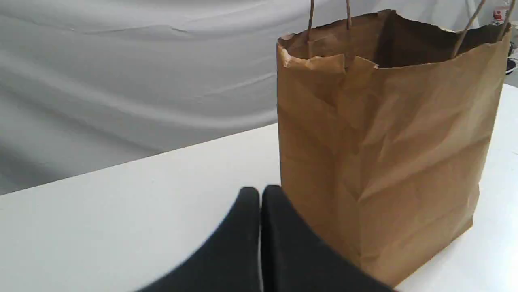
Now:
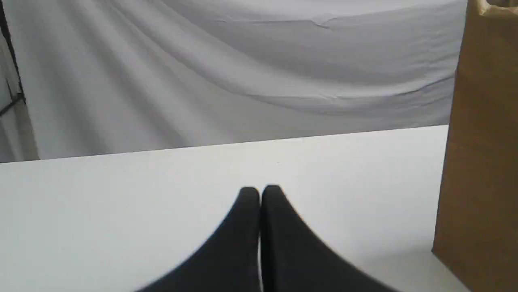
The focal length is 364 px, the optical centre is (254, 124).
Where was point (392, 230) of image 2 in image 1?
hidden
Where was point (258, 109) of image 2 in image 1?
[129, 122]
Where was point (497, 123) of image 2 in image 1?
[307, 143]
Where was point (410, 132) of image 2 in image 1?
[266, 127]
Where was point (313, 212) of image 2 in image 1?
[191, 223]
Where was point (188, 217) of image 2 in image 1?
[72, 257]
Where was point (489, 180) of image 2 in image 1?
[309, 182]
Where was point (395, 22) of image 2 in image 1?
[244, 26]
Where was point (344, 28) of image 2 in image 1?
[200, 35]
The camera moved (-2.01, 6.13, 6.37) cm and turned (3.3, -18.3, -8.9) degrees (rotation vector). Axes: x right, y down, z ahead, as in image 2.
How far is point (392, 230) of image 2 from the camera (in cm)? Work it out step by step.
Match in image 1: hidden, so can't triangulate
Estimated depth ≈ 43.1 cm
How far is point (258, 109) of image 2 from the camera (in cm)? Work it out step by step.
Match in image 1: (129, 122)
Lens distortion: small
Corrected for the turn = (129, 122) rotated by (-3.3, 18.3, 8.9) degrees = (250, 133)
Shift in y = 133 - 109 = 24 px
Pixels from centre = 133 - 124 = 9 px
Depth = (focal length · move down - pixels from centre · move ahead) / shift = (364 · 6.13 - 9 · 6.37) / 24 = (2231.32 - 57.33) / 24 = 2173.99 / 24 = 90.6 cm
